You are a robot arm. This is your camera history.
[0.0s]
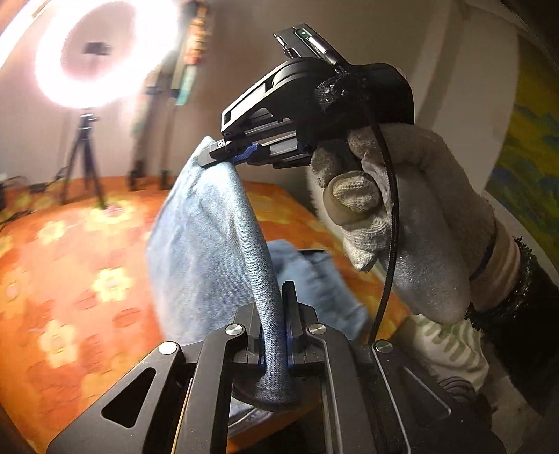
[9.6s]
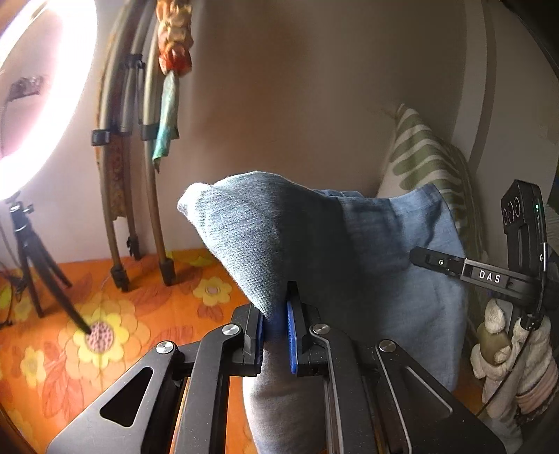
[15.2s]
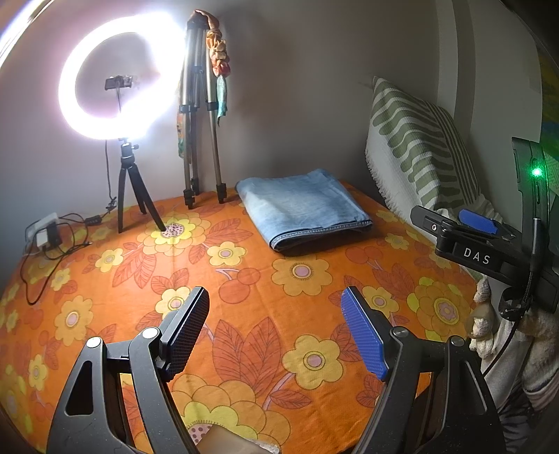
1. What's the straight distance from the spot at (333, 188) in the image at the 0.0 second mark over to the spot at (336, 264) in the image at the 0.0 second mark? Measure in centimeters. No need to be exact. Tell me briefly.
45 centimetres or so.
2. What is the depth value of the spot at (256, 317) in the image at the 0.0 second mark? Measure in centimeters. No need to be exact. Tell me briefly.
Close to 9 centimetres.
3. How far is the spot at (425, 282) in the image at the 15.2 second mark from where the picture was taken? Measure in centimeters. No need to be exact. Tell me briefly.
34 centimetres or so.
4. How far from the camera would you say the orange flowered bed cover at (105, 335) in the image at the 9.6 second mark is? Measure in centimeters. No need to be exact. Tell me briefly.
Around 21 centimetres.
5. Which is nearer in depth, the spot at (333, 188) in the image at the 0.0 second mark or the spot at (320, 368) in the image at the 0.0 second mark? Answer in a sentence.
The closer one is the spot at (320, 368) in the image at the 0.0 second mark.
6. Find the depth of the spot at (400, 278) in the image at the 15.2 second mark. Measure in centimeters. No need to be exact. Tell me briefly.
35 centimetres, roughly.
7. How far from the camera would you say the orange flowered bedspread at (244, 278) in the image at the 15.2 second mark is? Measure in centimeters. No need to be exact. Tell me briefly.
Depth: 34 centimetres.
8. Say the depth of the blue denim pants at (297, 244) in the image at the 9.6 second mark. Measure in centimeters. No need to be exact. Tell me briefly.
13 centimetres or so.
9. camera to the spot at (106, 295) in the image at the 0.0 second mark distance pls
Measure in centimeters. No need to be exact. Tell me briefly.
About 24 centimetres.
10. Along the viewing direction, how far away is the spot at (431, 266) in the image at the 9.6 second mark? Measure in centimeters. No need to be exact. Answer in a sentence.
It's roughly 17 centimetres from the lens.
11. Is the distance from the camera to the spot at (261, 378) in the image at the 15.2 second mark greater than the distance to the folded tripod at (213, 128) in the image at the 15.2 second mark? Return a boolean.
false
